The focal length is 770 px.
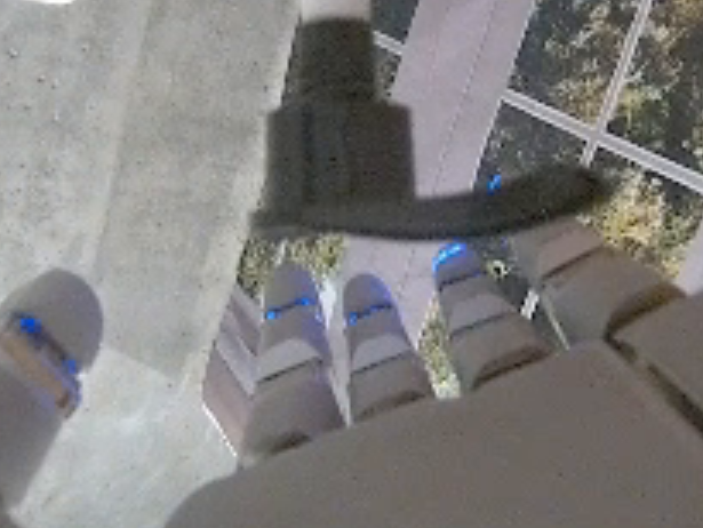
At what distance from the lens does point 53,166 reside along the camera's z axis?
0.943 meters

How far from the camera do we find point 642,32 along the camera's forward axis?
2.107 ft

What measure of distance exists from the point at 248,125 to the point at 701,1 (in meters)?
0.634

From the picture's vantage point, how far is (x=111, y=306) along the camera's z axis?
3.553 ft

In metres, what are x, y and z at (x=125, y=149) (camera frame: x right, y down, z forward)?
(-0.289, -0.138, 0.986)

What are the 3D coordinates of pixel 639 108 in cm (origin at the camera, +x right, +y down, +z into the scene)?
(24.6, -12.3, 64.4)

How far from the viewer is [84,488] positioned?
1.216m

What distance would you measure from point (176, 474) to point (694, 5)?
1.049 metres

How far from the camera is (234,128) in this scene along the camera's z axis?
1.064 meters

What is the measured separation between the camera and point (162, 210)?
1058mm

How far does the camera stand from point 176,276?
1.121 meters

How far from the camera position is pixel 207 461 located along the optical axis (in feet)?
4.430

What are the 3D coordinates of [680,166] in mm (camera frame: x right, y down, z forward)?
(268, -74, 616)

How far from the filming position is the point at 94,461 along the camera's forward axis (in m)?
1.200
